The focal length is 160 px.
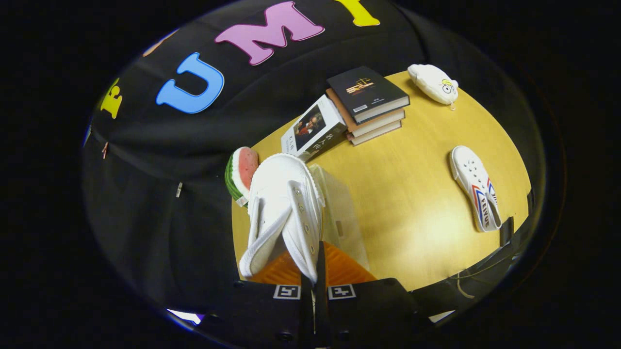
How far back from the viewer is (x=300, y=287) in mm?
65

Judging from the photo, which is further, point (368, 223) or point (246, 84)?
point (246, 84)

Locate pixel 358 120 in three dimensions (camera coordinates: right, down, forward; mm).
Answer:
(114, -180, 379)

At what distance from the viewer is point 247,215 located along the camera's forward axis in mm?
640

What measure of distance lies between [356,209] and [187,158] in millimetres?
975

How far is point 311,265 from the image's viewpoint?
0.092m

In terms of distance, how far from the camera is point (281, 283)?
0.244 ft

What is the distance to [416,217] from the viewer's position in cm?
31.4

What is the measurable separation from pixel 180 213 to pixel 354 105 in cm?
115.2

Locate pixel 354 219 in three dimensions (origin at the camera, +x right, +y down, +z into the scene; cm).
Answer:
(9.7, 10.9, 36.8)

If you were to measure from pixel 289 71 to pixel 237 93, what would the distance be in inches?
10.04

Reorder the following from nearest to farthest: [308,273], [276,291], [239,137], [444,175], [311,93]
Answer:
[276,291] → [308,273] → [444,175] → [311,93] → [239,137]

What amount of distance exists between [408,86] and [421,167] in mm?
398

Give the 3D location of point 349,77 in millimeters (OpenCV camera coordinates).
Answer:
(120, -407, 428)

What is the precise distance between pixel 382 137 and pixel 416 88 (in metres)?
0.308

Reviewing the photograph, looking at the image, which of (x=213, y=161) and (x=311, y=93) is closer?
(x=311, y=93)

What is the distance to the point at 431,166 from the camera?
1.080 ft

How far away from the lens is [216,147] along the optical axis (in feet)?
2.512

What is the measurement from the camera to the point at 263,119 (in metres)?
0.720

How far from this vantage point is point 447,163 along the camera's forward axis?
0.990ft

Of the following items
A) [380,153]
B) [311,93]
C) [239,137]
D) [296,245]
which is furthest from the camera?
[239,137]

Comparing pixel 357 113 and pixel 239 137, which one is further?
pixel 239 137

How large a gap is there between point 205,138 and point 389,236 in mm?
948
